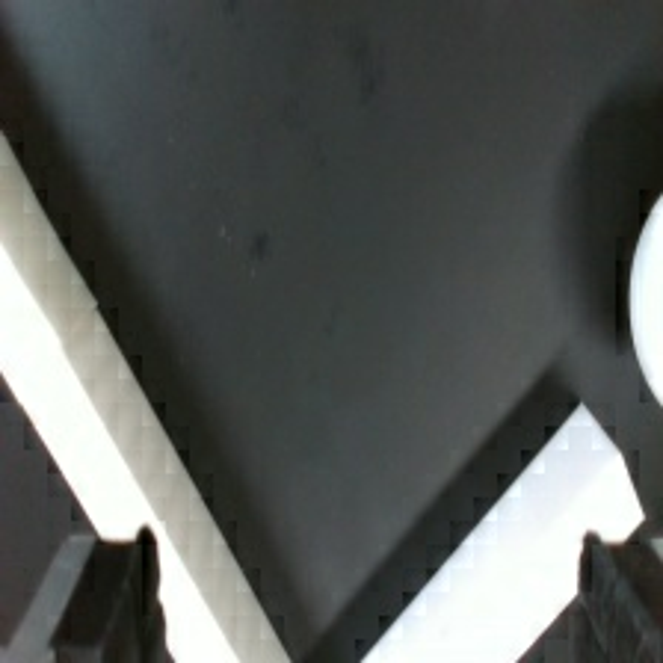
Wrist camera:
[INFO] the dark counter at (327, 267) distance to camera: 19.9 cm.
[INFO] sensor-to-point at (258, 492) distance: 21.6 cm.
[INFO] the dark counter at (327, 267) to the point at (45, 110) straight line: 11.6 cm.
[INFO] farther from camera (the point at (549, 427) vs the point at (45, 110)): The point at (549, 427).
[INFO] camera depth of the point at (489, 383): 21.0 cm.
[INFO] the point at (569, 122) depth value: 19.2 cm.
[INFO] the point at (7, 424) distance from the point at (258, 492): 11.2 cm.
